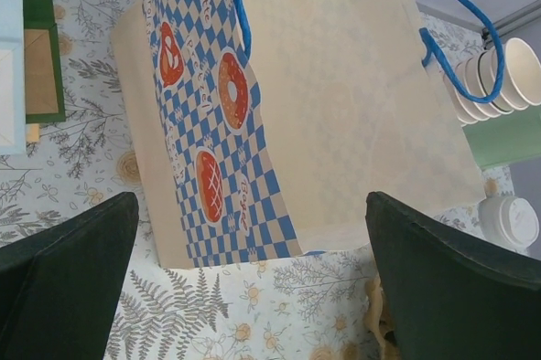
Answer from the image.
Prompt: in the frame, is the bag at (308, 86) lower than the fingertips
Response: No.

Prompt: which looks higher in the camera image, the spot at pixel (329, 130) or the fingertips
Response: In the camera image, the spot at pixel (329, 130) appears higher than the fingertips.

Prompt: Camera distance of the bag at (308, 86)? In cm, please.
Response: Roughly 40.4 cm from the viewpoint.

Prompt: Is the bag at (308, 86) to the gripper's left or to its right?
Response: Pretty sure it's right.

